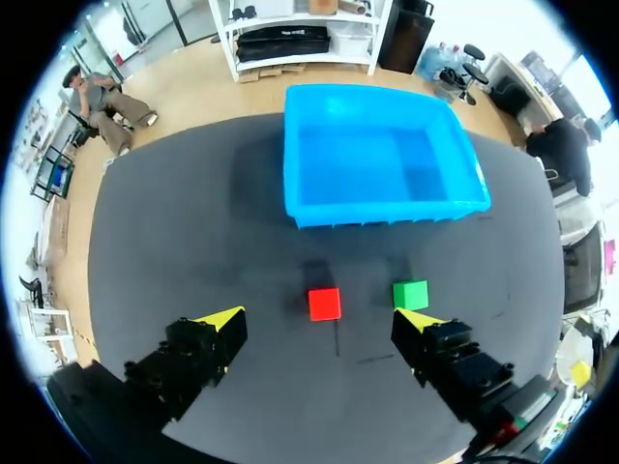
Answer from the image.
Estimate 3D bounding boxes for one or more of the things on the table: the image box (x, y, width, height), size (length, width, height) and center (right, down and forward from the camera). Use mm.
1. blue plastic bin: [283, 84, 207, 143], [230, 172, 72], [91, -94, 215] mm

